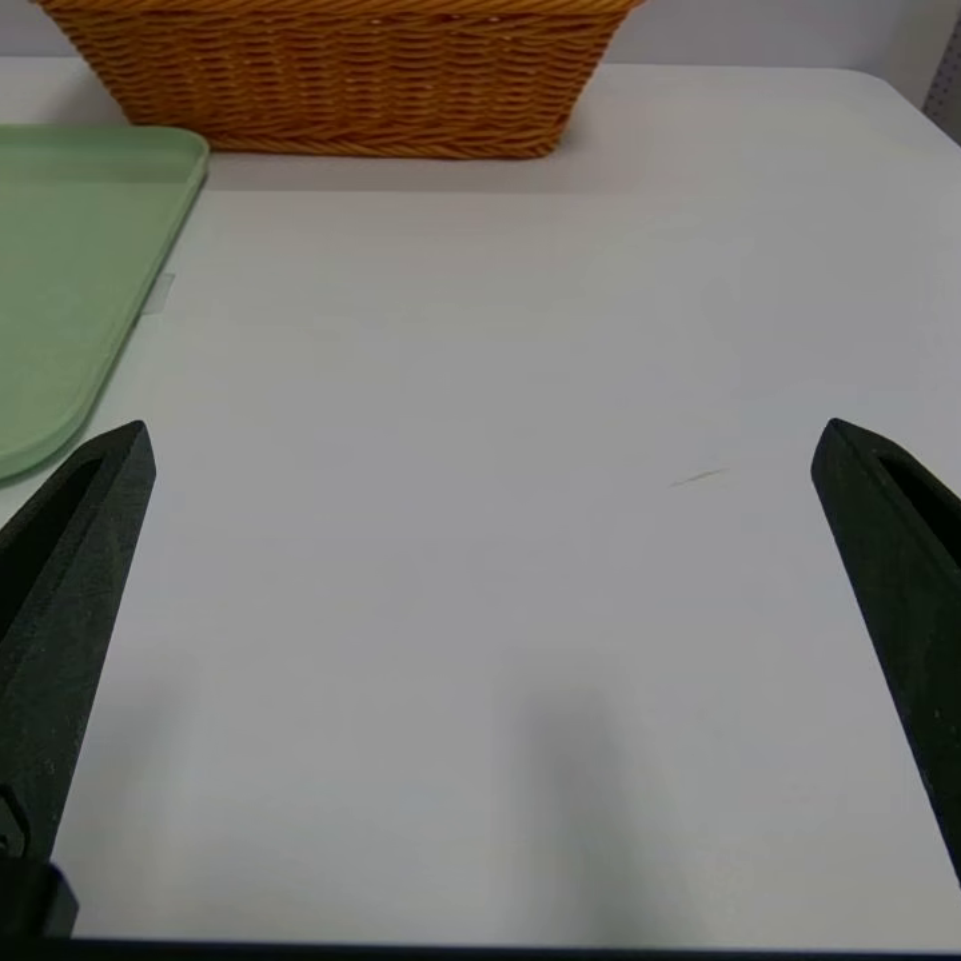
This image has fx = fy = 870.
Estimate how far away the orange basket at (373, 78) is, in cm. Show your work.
True span ≈ 23.9 cm
Opposite edges: (99, 78), (587, 78)
Span in the image = 587 − 99 = 488 px
Depth = focal length × true span ÷ span in the image = 870 × 23.9 ÷ 488 = 42.6 cm
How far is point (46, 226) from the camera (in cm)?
38.7
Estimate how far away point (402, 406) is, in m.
0.297
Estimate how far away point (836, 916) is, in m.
0.175
